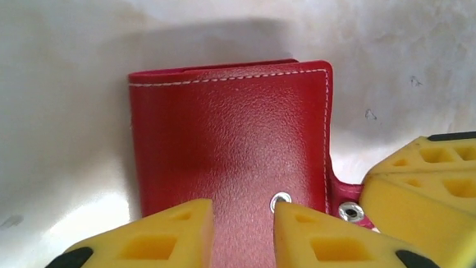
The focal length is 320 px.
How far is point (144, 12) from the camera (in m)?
0.111
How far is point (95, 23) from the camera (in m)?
0.103
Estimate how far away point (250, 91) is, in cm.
11.1
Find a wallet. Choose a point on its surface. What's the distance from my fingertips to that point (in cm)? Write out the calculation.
Where the fingertips would meet: at (244, 216), depth ≈ 9.4 cm
Wallet: at (235, 136), depth ≈ 11.2 cm
Forward = object depth − fingertip depth = 11.2 − 9.4 = 1.8 cm
Right of the fingertips ≈ -0.3 cm
Down from the fingertips ≈ -2.1 cm
Distance = √(forward² + right² + down²) = √(1.8² + (-0.3)² + (-2.1)²) = 2.8 cm
